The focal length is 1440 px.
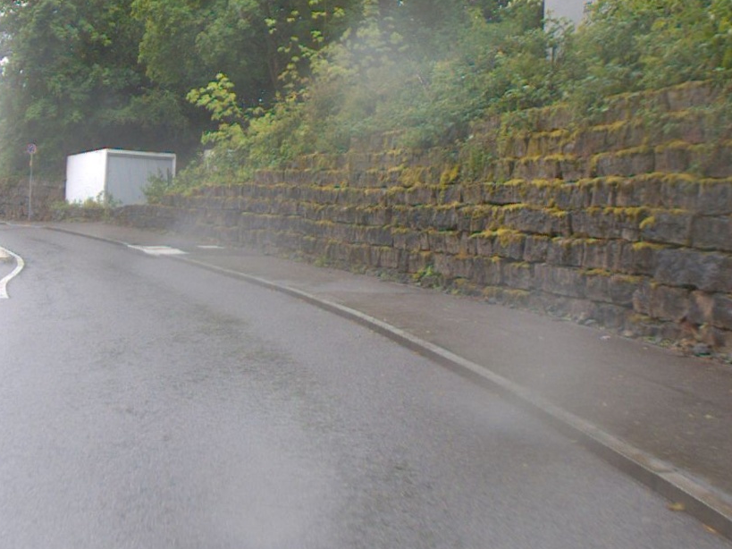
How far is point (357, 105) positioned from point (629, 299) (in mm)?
16661

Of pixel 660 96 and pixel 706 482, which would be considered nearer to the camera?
pixel 706 482

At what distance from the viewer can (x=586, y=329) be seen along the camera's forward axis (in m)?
16.7

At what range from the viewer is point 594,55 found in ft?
67.8

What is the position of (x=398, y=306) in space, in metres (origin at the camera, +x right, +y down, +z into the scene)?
(0.42, 0.40, 19.40)

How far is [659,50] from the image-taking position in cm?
1771

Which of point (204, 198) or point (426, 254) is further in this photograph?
point (204, 198)

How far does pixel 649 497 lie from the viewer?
25.9 feet

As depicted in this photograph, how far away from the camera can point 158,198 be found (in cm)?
4783

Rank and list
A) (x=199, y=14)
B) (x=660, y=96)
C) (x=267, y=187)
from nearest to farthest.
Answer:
(x=660, y=96)
(x=267, y=187)
(x=199, y=14)

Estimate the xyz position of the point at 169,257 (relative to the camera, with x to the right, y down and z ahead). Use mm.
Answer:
(-4560, -371, 33277)

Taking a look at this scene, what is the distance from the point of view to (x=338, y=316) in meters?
19.1

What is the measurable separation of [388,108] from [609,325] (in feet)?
47.1

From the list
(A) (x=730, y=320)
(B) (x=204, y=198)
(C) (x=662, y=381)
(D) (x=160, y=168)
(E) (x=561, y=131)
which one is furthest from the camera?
(D) (x=160, y=168)

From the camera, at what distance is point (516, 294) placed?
19912 millimetres

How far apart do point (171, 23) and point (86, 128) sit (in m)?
15.9

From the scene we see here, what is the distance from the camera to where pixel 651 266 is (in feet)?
52.9

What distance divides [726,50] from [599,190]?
8.86 ft

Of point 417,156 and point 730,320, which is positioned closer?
point 730,320

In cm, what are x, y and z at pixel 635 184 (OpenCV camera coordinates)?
(309, -99, 1686)

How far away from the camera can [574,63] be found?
22624mm

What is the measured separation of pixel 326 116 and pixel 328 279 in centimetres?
986

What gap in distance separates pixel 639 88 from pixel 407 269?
298 inches
